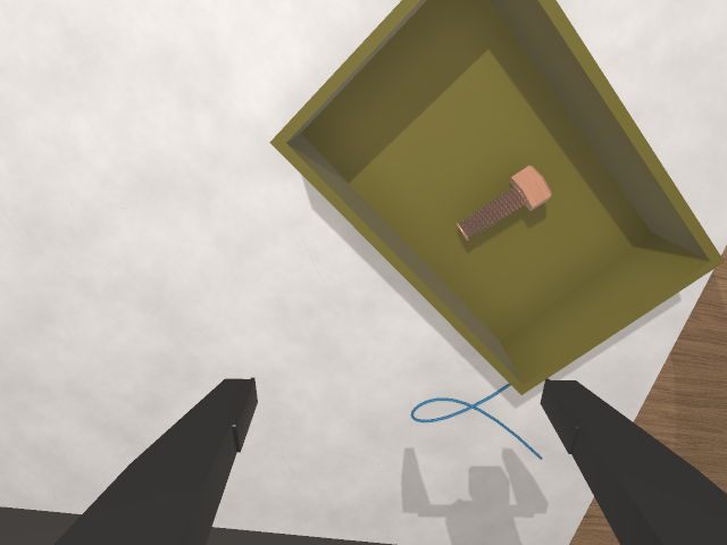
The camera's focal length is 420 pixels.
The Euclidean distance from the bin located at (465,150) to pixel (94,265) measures 0.36 metres.
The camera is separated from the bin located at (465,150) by 0.35 metres.
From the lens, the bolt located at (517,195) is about 0.35 metres away.
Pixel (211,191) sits 0.37 metres from the camera.
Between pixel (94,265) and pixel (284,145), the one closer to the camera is pixel (284,145).
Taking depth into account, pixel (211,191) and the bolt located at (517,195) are 0.27 metres apart.
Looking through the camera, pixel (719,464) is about 1.43 metres away.
